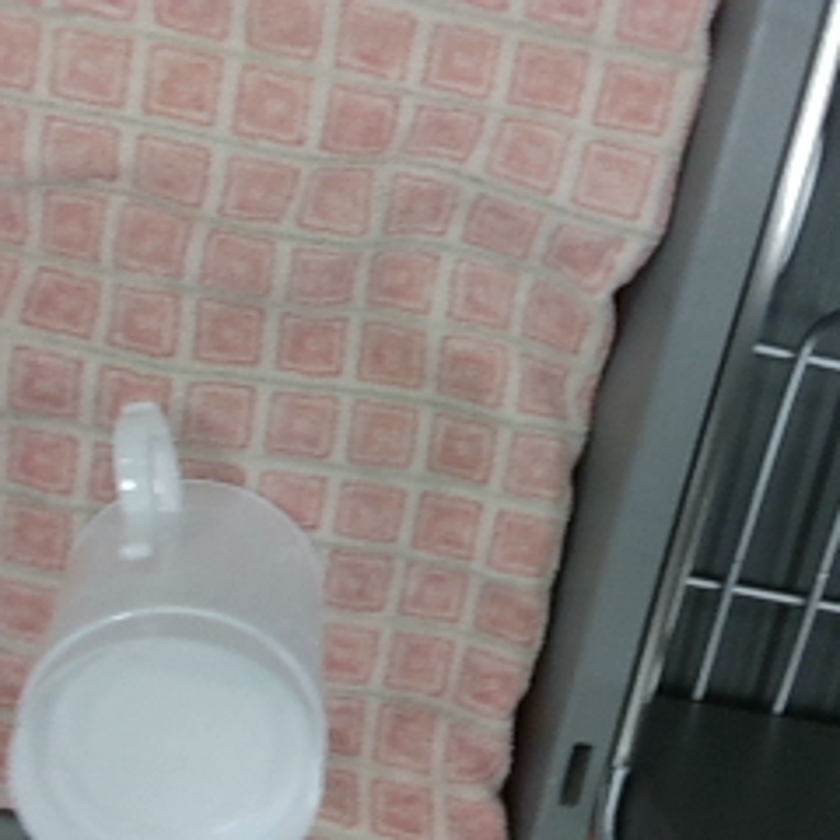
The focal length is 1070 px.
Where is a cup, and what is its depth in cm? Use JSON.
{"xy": [173, 715], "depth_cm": 22.8}
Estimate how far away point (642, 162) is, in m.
0.27
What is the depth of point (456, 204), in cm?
27.6
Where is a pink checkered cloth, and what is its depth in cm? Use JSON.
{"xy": [341, 232], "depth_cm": 27.3}
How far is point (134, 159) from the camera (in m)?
0.27
